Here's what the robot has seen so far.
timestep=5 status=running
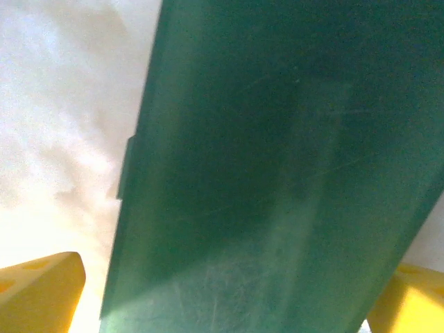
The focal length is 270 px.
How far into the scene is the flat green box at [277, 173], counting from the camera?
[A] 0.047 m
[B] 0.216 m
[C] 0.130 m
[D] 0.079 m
D
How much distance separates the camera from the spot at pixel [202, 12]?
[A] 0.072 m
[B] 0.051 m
A
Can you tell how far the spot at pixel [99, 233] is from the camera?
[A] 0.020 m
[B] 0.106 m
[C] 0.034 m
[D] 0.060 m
B
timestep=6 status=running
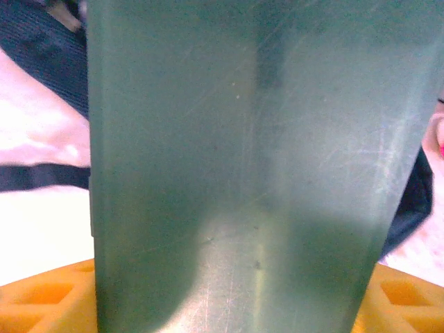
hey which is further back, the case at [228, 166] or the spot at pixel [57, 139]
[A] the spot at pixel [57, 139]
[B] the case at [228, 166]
A
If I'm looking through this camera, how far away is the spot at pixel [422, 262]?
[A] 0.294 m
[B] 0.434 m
B
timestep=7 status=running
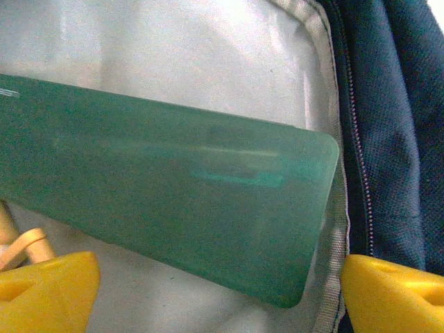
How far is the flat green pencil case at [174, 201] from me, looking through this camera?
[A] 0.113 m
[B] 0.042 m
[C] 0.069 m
A
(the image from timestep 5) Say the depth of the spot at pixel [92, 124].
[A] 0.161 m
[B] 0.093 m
B
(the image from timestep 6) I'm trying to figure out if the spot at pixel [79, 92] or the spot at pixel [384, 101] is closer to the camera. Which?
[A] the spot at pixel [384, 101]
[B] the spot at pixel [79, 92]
A
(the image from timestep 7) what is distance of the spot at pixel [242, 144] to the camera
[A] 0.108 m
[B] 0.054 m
A
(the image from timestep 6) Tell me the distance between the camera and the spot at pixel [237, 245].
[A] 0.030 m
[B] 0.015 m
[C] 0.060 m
C
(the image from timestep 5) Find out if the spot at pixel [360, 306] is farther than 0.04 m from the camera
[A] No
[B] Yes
B
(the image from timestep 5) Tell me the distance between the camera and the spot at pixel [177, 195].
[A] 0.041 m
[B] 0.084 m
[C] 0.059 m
B
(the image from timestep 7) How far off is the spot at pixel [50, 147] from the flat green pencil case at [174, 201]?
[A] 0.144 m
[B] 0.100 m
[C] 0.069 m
C
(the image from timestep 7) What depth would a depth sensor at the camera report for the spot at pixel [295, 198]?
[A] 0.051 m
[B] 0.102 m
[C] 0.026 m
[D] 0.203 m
B
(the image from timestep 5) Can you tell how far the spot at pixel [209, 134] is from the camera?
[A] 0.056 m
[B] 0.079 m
B
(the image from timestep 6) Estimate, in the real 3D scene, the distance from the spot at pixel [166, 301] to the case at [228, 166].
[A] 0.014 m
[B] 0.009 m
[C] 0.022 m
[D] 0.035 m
D
